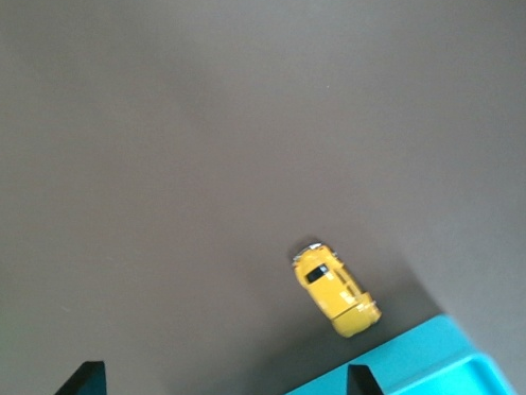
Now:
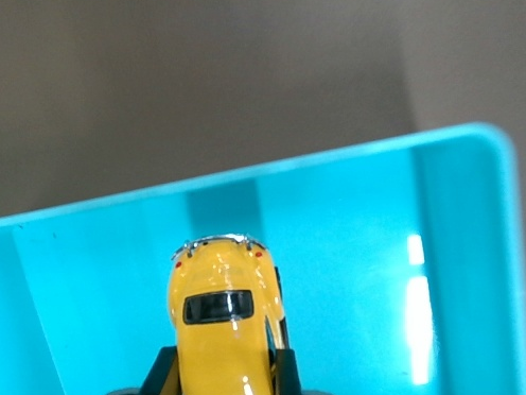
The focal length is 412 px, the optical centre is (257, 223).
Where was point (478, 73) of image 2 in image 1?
[460, 270]
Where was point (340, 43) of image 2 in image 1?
[380, 279]
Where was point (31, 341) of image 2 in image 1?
out of view
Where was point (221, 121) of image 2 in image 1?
[329, 336]
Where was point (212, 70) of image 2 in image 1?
[315, 313]
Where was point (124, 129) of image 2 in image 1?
[276, 355]
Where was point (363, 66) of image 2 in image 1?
[396, 286]
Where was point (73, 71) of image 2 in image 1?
[236, 336]
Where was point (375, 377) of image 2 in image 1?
out of view
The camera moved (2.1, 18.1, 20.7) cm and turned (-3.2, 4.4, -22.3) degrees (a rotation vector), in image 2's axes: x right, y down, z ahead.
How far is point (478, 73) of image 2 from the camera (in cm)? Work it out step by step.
Same point in image 1: (460, 270)
Lens distortion: small
Without the rotation = (460, 270) rotated by (3.2, -4.4, 22.3) degrees = (394, 311)
Parallax in y = 311 − 73 = 238 px
Pixels from centre = 311 − 223 = 88 px
Depth = (focal length × move down − pixels from centre × move ahead) ÷ parallax = (412 × 18.1 − 88 × 20.7) ÷ 238 = (7457.2 − 1821.6) ÷ 238 = 5635.6 ÷ 238 = 23.7 cm
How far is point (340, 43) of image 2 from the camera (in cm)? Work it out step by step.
Same point in image 1: (380, 279)
Lens distortion: small
Without the rotation = (380, 279) rotated by (3.2, -4.4, 22.3) degrees = (321, 291)
Parallax in y = 291 − 43 = 248 px
Pixels from centre = 291 − 223 = 68 px
Depth = (focal length × move down − pixels from centre × move ahead) ÷ parallax = (412 × 18.1 − 68 × 20.7) ÷ 248 = (7457.2 − 1407.6) ÷ 248 = 6049.6 ÷ 248 = 24.4 cm
